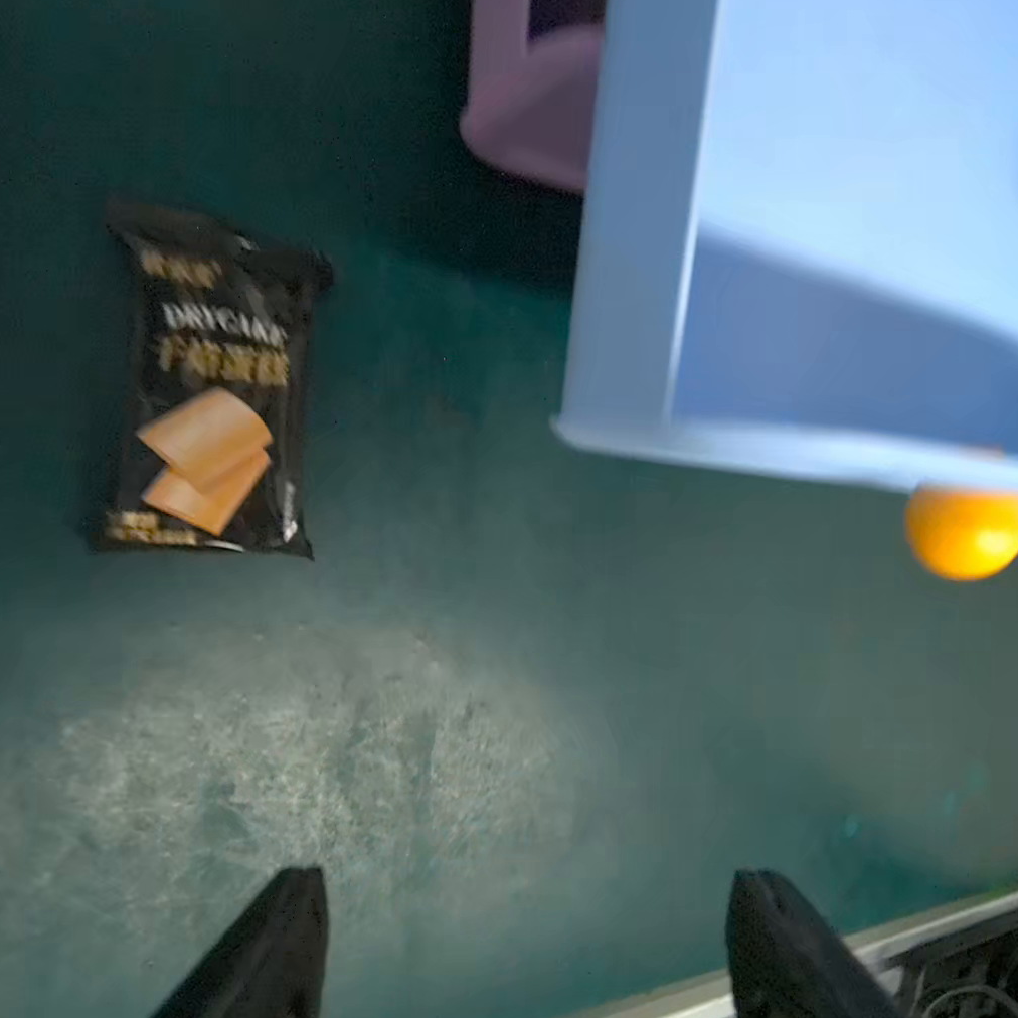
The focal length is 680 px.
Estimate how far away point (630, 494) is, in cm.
24.3
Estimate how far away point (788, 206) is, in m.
0.154
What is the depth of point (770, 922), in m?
0.083
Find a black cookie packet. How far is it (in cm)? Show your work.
Pixel: (228, 290)
Edges: (203, 549), (221, 220)
Span in the image = √((221 - 203)² + (549 - 220)²) = 329 px
Physical span ≈ 7.7 cm
Distance = focal length · physical span / span in the image = 680 · 7.7 / 329 = 15.9 cm
